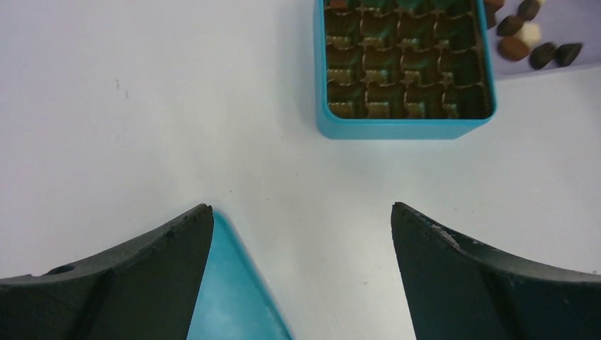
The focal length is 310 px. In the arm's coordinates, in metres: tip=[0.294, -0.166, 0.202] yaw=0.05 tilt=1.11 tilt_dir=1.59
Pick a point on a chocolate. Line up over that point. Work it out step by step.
Chocolate: pixel (568, 51)
Going straight down, the gripper lands at: (294, 227)
Offset right in the image ~ 0.338 m
Offset up in the image ~ 0.209 m
Image right, in the arm's axes = (cos(yaw), sin(yaw)) = (cos(0.05), sin(0.05)) = (0.999, 0.050)
Image up, in the arm's axes = (-sin(yaw), cos(yaw)) = (-0.050, 0.999)
Move = offset right * image right + offset up * image up = 0.338 * (0.999, 0.050) + 0.209 * (-0.050, 0.999) = (0.327, 0.226) m
Goal = tip + move = (0.294, -0.166) + (0.327, 0.226) = (0.621, 0.060) m
Distance to move = sqrt(0.327**2 + 0.226**2) = 0.397 m
Already lined up (within 0.02 m)? 0.397 >= 0.02, so no
